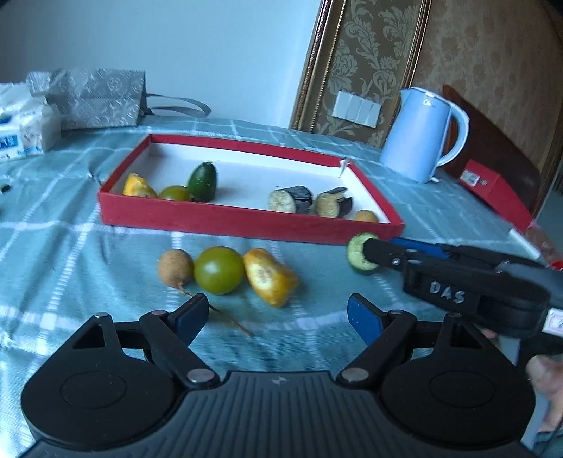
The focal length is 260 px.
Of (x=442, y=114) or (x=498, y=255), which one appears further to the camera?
(x=442, y=114)

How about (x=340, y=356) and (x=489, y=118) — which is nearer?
(x=340, y=356)

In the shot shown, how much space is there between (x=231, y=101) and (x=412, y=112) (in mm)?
519

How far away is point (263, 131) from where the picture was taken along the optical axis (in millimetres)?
583

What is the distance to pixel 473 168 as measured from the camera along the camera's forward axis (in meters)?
0.689

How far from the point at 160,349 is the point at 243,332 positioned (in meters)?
0.093

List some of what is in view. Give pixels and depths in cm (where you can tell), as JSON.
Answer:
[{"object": "red box", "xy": [492, 190], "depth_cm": 59.1}, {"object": "silver bag", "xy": [95, 98], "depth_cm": 37.6}, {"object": "green tomato", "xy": [219, 269], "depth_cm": 16.8}, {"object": "cucumber chunk", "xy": [359, 252]}, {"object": "blue kettle", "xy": [420, 134], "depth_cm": 54.4}, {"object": "longan", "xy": [175, 267], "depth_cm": 16.6}]

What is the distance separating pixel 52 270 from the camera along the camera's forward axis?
148mm

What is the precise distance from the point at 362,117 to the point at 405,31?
38.2 centimetres

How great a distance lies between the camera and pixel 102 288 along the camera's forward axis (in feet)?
0.506

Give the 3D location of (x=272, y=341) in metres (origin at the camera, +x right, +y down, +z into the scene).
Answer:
(-0.003, 0.067, 0.158)

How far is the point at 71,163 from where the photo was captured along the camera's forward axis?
0.281 meters

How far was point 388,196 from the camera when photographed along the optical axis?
438 millimetres

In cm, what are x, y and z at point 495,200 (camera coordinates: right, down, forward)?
(67.3, -10.6, 60.3)

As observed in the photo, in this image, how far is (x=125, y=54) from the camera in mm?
535

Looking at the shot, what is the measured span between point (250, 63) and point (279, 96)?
143 mm

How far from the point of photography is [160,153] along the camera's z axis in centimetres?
34.5

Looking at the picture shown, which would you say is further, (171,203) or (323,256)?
(323,256)
